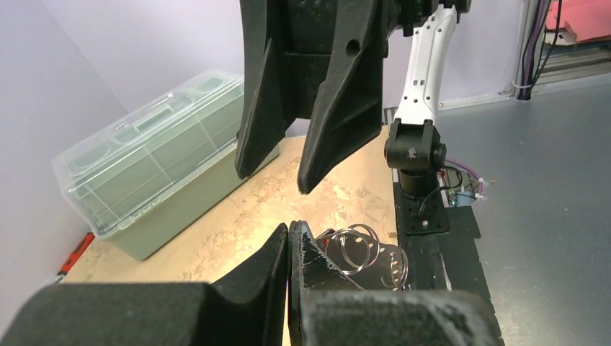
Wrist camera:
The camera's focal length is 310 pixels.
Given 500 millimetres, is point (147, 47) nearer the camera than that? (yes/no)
No.
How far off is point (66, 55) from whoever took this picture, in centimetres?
That's 76.2 centimetres.
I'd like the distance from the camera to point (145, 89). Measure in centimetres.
84.9 centimetres or so.
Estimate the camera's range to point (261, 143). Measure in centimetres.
It's 19.2 centimetres away.
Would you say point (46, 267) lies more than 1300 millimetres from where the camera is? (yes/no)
No.
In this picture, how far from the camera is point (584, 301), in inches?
Around 14.7 inches.
